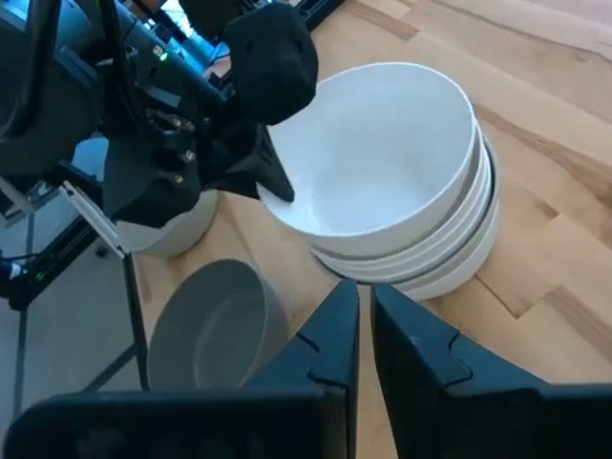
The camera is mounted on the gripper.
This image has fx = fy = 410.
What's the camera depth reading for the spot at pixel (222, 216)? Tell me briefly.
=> About 23.2 in from the camera.
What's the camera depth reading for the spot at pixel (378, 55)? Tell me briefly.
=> About 22.3 in from the camera.
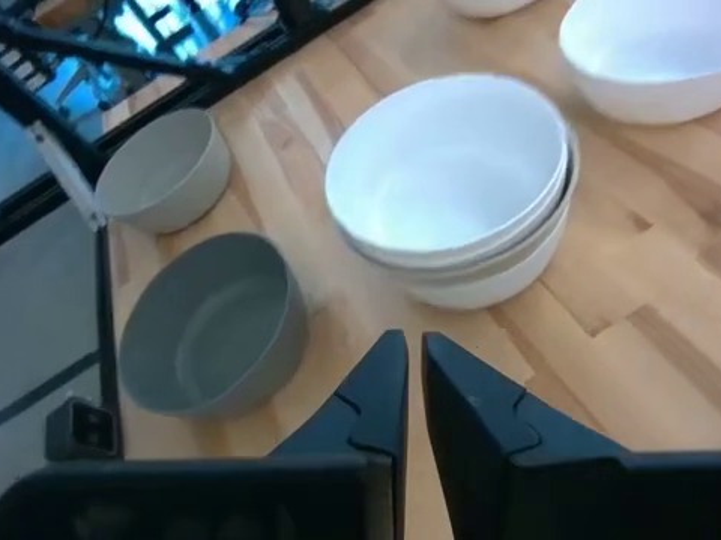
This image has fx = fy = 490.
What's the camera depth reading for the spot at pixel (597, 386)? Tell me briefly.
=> About 11.8 in from the camera.
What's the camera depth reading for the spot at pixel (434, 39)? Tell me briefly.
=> About 22.5 in from the camera.
